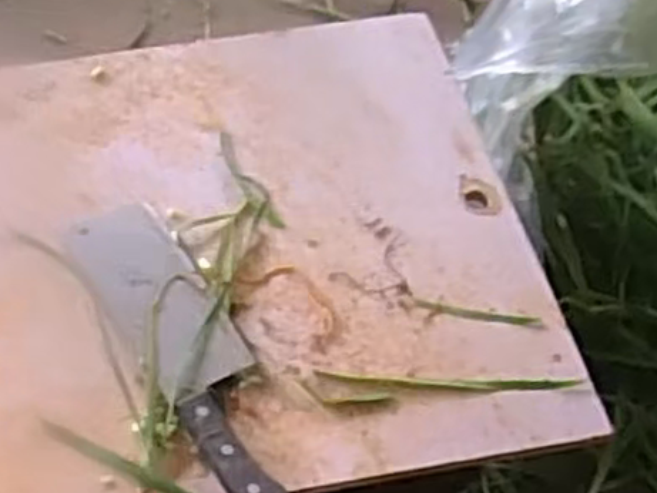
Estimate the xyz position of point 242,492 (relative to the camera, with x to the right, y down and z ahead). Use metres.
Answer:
(-0.054, 0.151, 0.617)

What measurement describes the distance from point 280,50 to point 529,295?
0.299 m

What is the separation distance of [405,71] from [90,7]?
0.634 meters

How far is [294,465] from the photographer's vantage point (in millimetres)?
660

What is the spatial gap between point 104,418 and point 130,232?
15.5 cm

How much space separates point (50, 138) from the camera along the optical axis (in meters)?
0.801

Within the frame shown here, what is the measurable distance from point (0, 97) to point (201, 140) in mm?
173

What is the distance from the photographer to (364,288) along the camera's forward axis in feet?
2.465

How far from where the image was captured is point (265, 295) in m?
0.736

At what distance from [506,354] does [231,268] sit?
203 millimetres

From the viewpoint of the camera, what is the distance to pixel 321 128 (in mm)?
851

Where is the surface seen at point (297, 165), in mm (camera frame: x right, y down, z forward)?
(-28, -62, 820)

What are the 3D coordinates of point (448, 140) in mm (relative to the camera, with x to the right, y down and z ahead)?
(91, -83, 856)

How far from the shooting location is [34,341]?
689 mm

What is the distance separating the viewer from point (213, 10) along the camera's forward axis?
55.24 inches

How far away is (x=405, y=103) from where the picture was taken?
881 millimetres

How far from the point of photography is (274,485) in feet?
2.063
